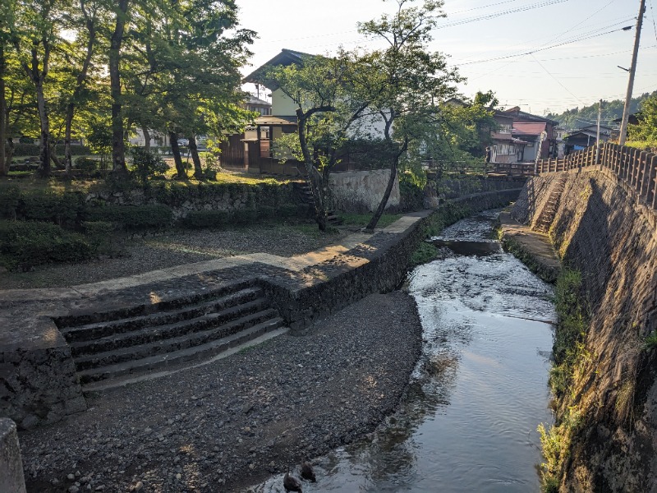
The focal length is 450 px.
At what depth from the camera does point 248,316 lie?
12.2 m

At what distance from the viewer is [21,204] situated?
586 inches

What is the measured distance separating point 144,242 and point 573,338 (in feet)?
48.5

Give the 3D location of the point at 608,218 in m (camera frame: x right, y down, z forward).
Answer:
(9.87, -1.00, 15.81)

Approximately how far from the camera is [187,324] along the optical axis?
10.9 m

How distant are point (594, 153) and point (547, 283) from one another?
10632 millimetres

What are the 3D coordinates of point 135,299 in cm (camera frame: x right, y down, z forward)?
(-479, 132, 1117)

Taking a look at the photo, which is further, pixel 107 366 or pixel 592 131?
pixel 592 131

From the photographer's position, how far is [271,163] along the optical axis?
29.0 m

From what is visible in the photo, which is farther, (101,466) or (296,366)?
(296,366)

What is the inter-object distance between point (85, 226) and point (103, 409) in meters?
9.28

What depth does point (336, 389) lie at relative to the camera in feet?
32.9

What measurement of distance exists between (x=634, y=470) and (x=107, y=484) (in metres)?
7.40

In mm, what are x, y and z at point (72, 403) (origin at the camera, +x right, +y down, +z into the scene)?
(-4712, 2897, 8273)

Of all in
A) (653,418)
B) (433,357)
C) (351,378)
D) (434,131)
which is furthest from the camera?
(434,131)

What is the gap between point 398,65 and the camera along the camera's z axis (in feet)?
66.2

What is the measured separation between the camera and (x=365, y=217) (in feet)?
88.1

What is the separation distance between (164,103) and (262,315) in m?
11.8

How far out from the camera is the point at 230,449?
7836 mm

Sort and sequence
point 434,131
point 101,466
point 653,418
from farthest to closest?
point 434,131, point 101,466, point 653,418

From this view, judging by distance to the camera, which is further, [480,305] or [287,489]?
[480,305]

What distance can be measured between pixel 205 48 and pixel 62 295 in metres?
17.0

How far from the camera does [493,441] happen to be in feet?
29.1
